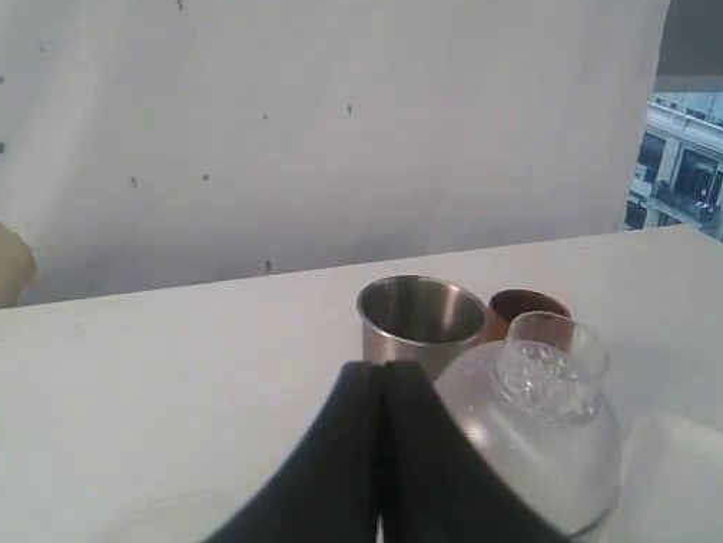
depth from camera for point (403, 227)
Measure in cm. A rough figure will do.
About 86 centimeters
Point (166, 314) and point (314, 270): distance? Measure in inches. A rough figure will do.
About 8 inches
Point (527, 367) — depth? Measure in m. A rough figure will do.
About 0.27 meters
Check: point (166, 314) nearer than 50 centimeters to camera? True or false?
False
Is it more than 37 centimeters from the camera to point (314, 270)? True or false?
True
